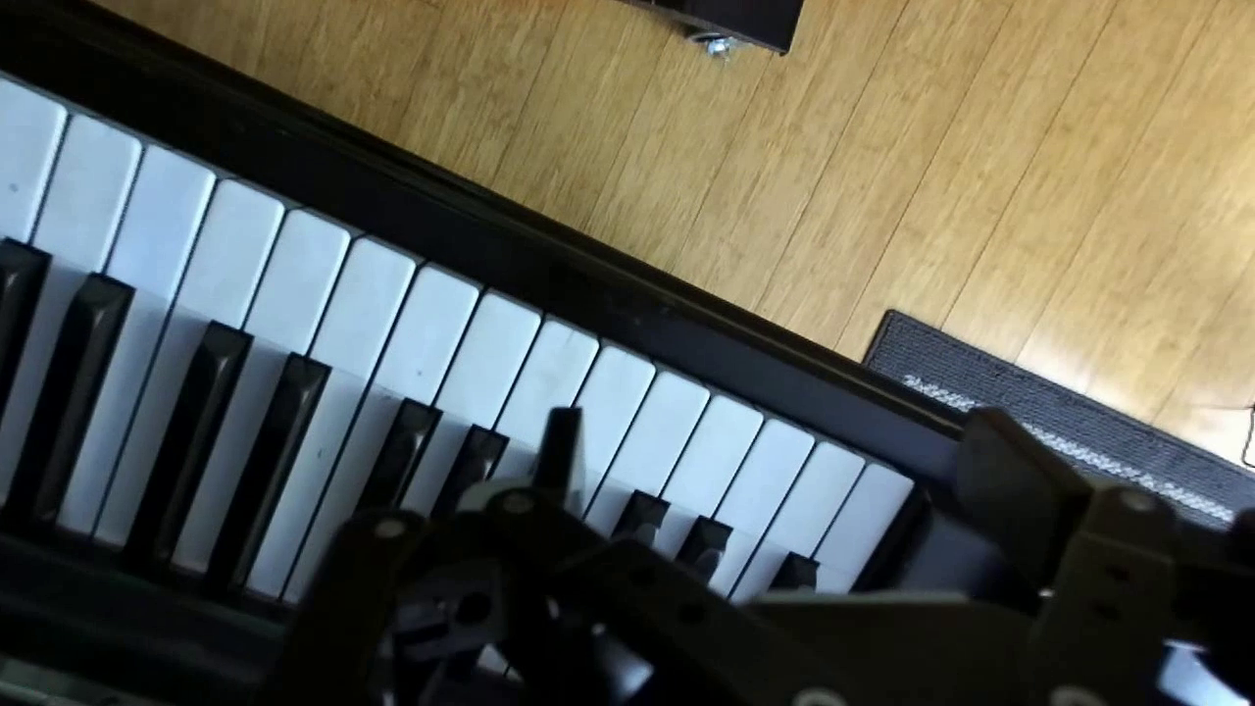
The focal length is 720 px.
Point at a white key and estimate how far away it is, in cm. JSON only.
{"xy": [549, 377], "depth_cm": 26.7}
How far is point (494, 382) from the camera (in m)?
0.27
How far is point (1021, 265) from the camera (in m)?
1.03
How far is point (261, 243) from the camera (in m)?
0.25
